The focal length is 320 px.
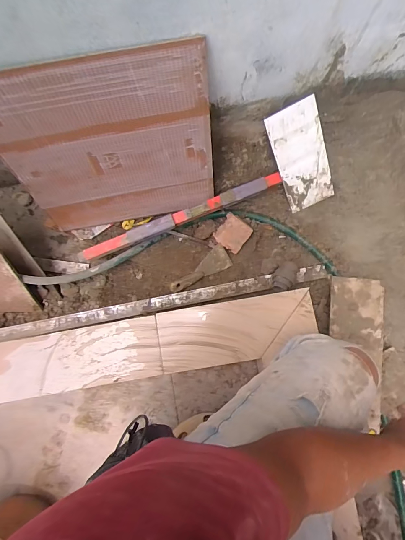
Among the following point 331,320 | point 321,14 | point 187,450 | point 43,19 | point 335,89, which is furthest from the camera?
point 331,320

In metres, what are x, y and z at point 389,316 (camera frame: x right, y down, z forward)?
(0.452, 0.112, 0.770)

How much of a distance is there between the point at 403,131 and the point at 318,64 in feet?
1.079

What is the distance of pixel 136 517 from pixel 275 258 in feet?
2.233

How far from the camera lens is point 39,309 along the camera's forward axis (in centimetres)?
78.8

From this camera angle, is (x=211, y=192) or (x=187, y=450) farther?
(x=211, y=192)

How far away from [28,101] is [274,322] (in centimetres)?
58.1

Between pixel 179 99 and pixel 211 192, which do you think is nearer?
pixel 179 99

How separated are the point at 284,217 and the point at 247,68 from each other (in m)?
0.359

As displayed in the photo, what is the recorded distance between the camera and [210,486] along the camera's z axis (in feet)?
0.741

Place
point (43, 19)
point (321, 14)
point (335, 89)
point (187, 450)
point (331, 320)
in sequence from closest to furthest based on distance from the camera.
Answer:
point (187, 450) → point (43, 19) → point (321, 14) → point (335, 89) → point (331, 320)

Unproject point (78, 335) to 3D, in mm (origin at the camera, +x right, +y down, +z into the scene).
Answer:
(-249, 131, 636)

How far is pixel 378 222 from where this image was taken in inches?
30.74

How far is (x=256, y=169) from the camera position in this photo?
796 millimetres

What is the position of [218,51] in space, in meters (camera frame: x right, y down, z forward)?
(0.026, -0.351, 0.512)

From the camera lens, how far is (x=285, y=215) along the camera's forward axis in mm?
804

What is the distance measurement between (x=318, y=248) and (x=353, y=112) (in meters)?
0.317

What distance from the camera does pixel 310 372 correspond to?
0.475 metres

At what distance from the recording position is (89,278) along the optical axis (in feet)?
2.643

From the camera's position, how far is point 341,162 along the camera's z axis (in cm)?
80.3

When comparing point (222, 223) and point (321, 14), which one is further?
point (222, 223)

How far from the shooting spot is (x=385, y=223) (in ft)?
2.598

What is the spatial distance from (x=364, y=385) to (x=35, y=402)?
65.6 cm
